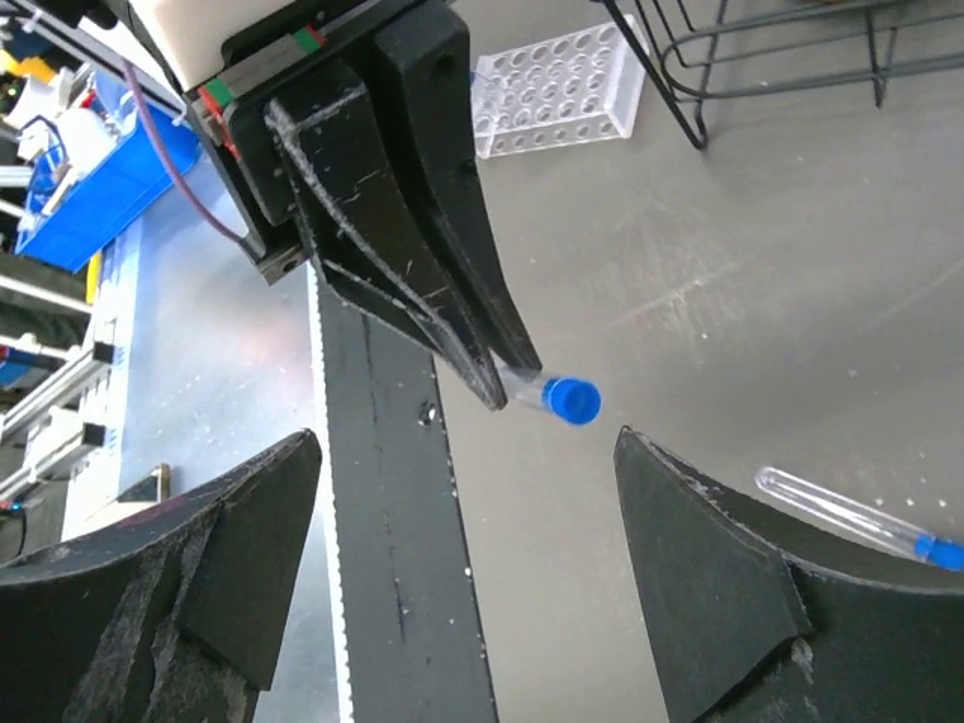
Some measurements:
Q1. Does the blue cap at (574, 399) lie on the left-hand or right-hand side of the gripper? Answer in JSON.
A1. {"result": "right"}

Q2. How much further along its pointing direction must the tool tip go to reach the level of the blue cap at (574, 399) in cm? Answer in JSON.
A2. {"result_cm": 1.9}

